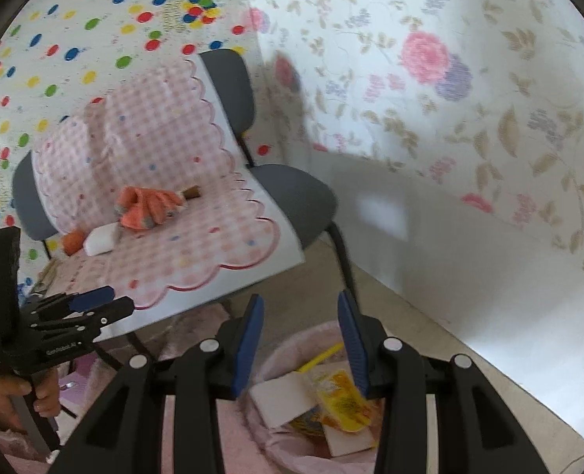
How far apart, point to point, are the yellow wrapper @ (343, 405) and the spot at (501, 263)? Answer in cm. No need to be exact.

41

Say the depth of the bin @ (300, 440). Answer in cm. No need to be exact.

30

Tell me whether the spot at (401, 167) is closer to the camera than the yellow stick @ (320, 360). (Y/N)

N

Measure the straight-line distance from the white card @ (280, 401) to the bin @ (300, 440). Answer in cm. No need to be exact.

9

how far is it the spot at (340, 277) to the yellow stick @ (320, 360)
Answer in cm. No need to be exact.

48

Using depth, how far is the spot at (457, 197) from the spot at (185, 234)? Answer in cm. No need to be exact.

51

